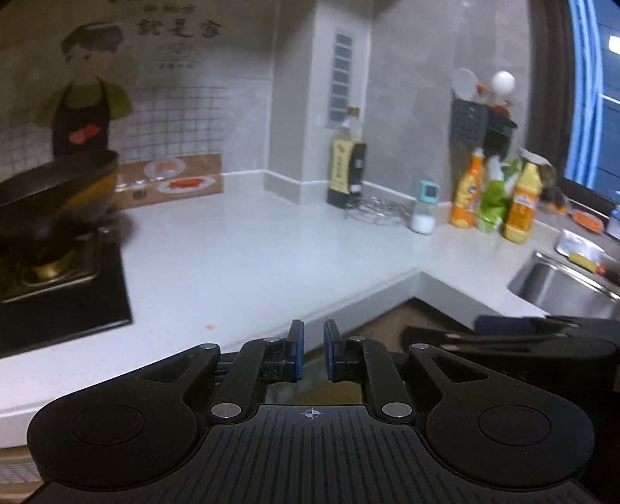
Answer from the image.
Looking at the small reddish scrap at (209, 327) and the white counter at (240, 252), the camera sits closer to the small reddish scrap.
From the viewpoint of this photo, the spot at pixel (489, 147) is 657 millimetres away.
The distance separating the white counter at (240, 252) and the small reddish scrap at (209, 327) is roughly 195 millimetres.
The spot at pixel (61, 233) lies at roughly 293 millimetres from the camera.
Looking through the camera, the spot at pixel (515, 192) is about 634 millimetres away.
The spot at pixel (489, 147) lies at a distance from the spot at pixel (302, 211) of about 552 millimetres.
